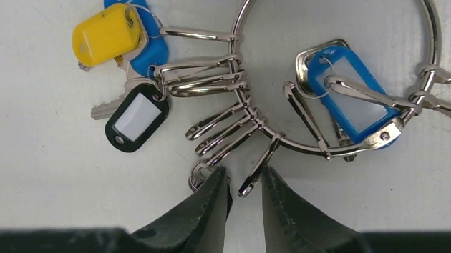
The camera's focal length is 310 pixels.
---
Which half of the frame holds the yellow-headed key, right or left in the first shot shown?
left

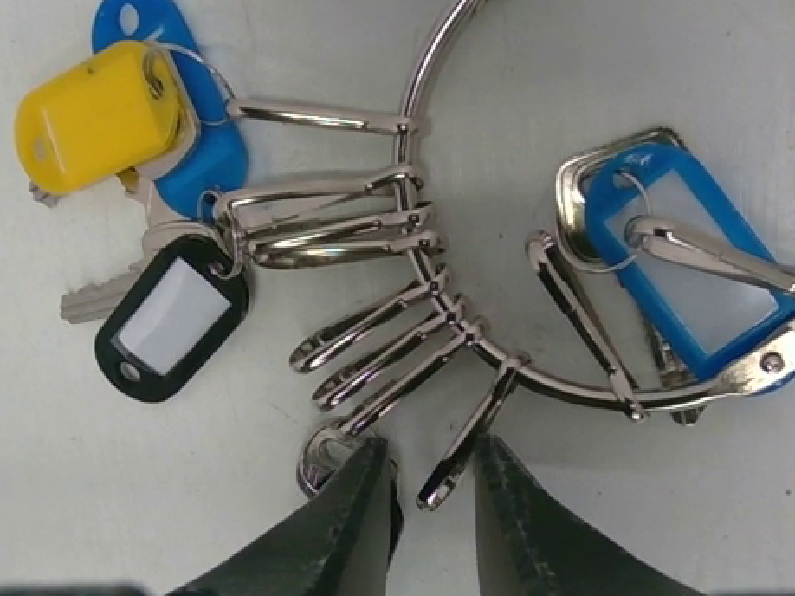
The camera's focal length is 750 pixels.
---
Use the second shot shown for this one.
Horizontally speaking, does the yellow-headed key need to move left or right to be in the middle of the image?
right

